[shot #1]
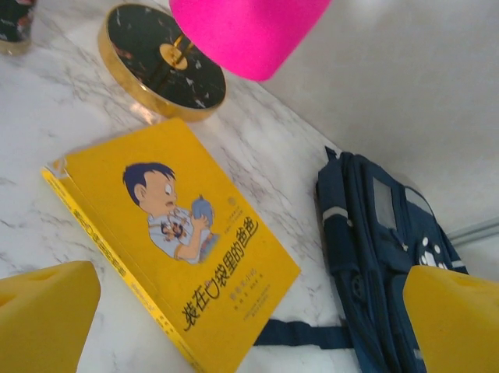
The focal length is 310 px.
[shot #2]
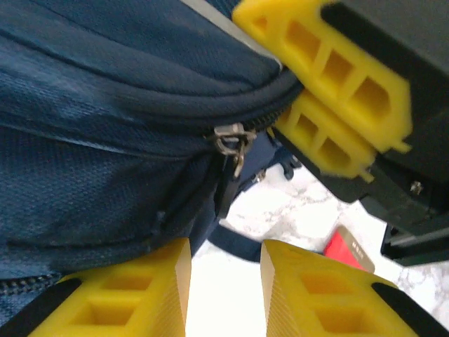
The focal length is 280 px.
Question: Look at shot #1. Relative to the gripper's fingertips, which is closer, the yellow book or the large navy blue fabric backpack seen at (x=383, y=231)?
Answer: the yellow book

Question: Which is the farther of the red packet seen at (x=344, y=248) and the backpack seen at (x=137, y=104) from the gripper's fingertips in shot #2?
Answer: the red packet

